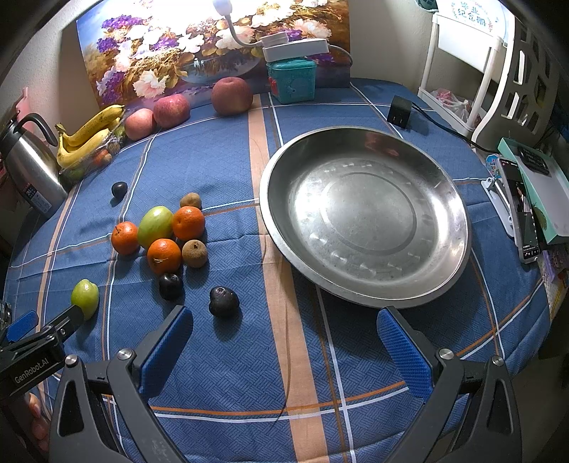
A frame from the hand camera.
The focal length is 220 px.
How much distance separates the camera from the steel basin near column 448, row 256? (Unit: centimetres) 17.7
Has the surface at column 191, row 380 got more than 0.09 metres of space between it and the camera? Yes.
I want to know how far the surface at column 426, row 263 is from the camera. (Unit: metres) 0.189
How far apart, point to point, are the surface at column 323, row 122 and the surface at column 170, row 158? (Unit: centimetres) 25.4
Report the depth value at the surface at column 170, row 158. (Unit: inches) 11.7
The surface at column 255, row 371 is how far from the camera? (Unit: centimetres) 15.8
